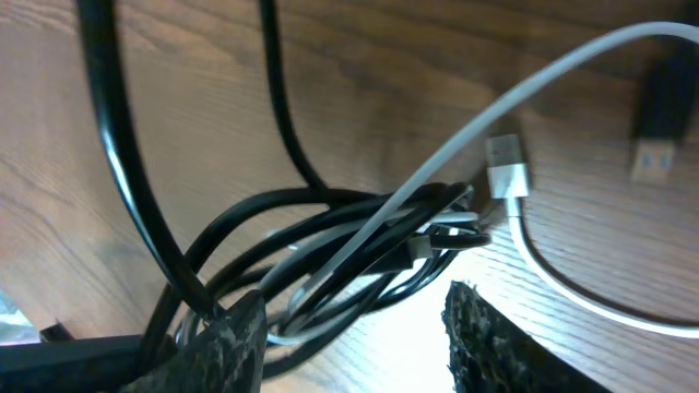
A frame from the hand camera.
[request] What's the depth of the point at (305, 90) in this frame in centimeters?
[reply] 19.9 centimeters
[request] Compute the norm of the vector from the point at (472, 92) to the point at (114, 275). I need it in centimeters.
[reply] 39.4 centimeters
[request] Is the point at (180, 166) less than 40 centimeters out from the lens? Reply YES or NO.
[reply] YES
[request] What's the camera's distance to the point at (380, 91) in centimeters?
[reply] 17.5 centimeters
